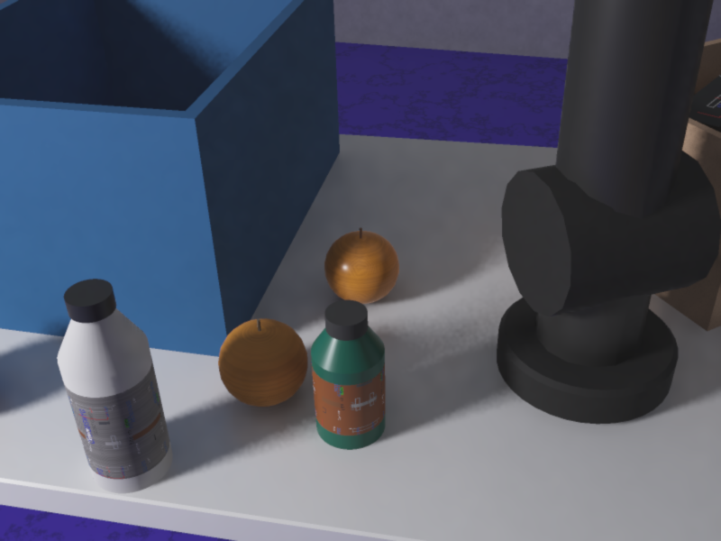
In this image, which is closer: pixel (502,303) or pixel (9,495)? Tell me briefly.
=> Should be pixel (9,495).
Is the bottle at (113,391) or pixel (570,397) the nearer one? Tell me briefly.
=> It looks like the bottle at (113,391) is nearer.
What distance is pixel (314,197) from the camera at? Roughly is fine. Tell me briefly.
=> Approximately 92 cm.
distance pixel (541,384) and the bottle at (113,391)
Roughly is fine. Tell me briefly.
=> approx 31 cm
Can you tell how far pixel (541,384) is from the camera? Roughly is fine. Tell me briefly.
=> 62 cm, roughly.
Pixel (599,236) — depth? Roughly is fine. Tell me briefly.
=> Around 55 cm.
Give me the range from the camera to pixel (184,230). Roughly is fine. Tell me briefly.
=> Estimated at 63 cm.
